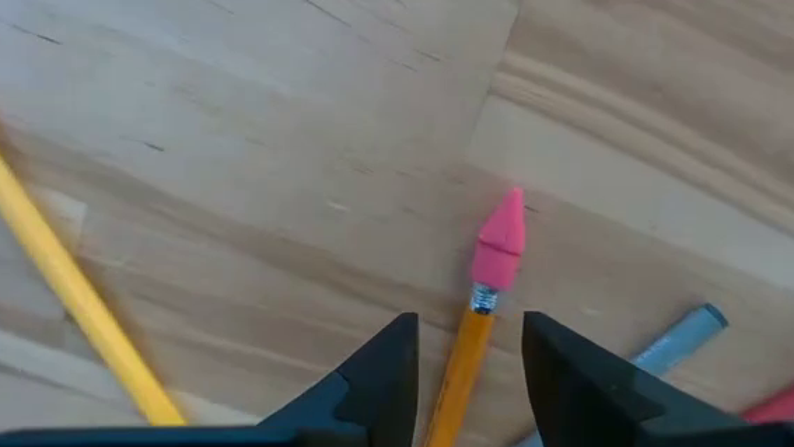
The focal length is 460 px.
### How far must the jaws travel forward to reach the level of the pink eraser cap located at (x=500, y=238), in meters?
0.014 meters

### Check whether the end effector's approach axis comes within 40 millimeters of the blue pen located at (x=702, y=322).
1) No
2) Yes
1)

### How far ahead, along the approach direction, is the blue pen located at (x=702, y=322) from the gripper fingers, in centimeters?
1.4 centimeters

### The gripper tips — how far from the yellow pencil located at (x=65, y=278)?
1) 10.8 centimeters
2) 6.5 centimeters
1)

